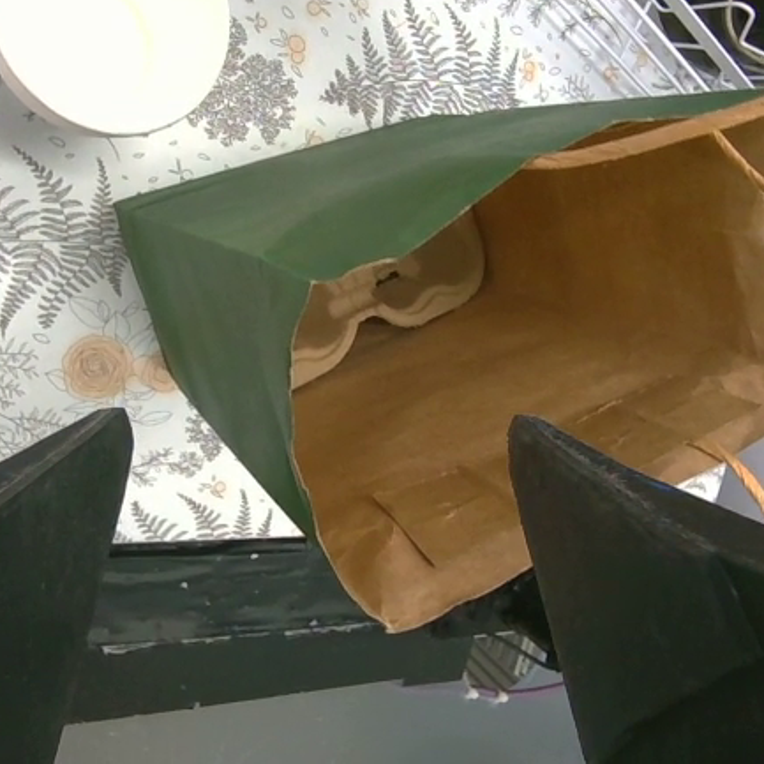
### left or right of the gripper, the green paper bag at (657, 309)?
Right

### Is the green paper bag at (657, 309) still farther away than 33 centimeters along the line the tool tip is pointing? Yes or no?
No

